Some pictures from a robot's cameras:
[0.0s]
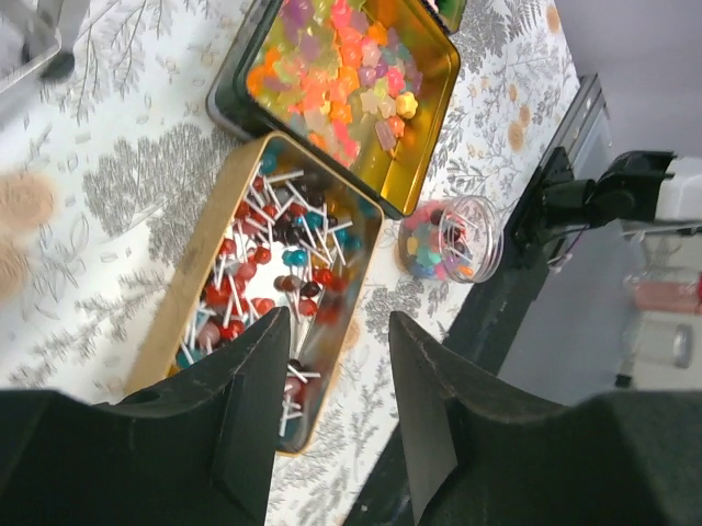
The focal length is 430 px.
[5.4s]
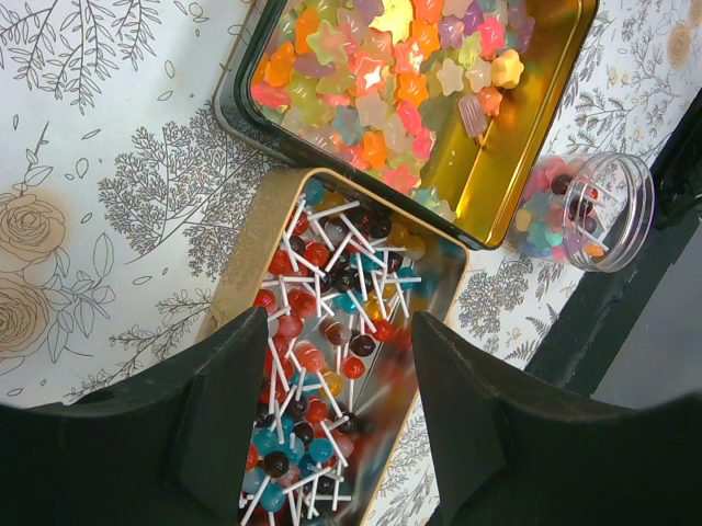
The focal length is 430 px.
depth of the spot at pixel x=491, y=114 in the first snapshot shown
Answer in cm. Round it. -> 52 cm
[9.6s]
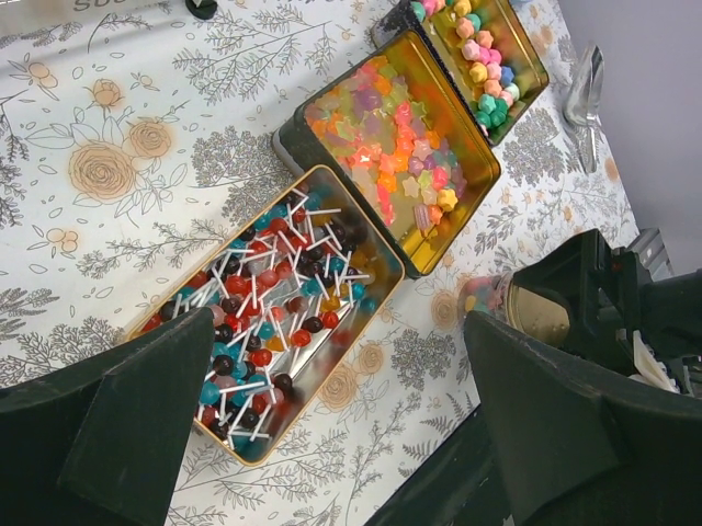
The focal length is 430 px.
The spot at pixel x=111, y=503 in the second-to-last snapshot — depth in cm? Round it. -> 6 cm
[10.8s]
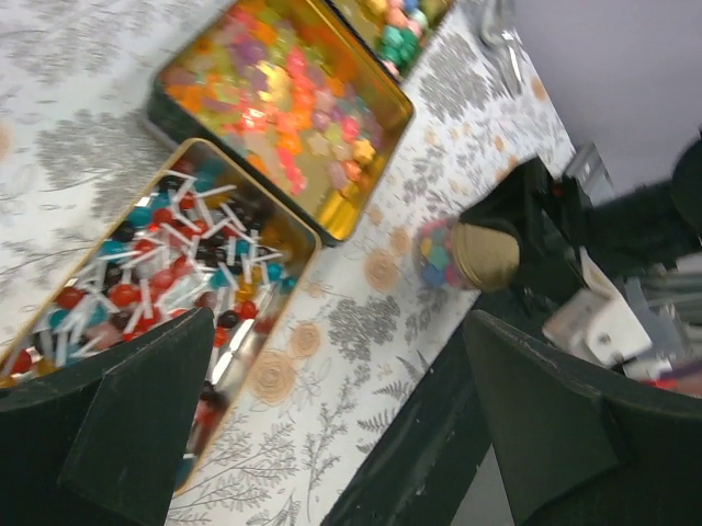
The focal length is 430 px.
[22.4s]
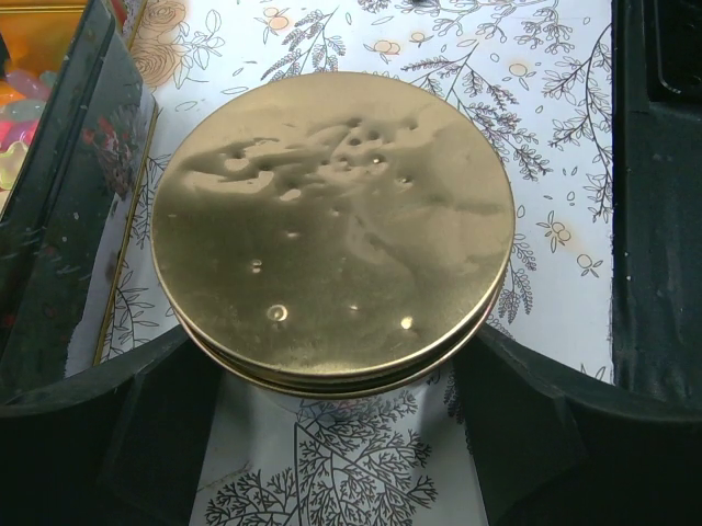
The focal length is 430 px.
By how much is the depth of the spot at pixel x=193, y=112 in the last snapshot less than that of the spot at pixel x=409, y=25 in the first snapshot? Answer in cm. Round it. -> 17 cm
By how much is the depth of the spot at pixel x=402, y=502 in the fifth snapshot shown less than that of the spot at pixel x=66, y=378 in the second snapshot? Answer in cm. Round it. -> 7 cm
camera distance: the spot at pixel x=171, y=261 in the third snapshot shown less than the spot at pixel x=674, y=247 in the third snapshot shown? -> yep
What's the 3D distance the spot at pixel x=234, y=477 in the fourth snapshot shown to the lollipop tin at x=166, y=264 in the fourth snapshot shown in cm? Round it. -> 16 cm
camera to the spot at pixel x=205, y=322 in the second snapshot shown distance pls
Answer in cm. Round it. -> 23 cm
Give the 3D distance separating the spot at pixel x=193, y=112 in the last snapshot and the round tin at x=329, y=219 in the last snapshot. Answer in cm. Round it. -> 14 cm
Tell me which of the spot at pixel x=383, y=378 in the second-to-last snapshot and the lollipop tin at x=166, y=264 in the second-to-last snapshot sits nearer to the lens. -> the lollipop tin at x=166, y=264 in the second-to-last snapshot
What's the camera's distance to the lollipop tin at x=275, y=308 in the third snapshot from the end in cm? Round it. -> 33 cm
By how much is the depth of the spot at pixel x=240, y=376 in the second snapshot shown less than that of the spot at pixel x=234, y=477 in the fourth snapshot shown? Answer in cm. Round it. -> 19 cm
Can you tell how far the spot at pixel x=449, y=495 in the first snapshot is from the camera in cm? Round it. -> 7 cm
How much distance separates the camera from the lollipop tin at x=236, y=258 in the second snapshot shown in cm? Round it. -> 22 cm
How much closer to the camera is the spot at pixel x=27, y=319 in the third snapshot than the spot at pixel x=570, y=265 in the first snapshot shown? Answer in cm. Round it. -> 43 cm
